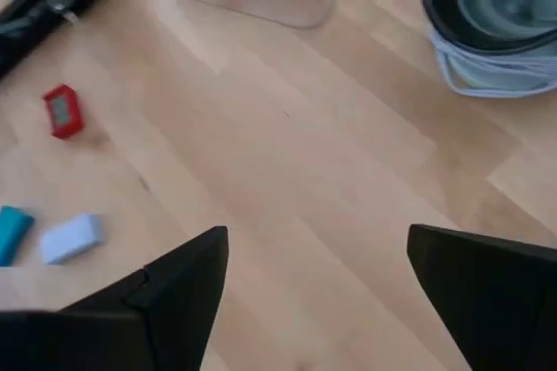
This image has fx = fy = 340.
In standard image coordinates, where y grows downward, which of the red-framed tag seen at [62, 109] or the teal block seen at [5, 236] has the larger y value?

the teal block

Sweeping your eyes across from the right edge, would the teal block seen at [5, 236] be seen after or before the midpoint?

after

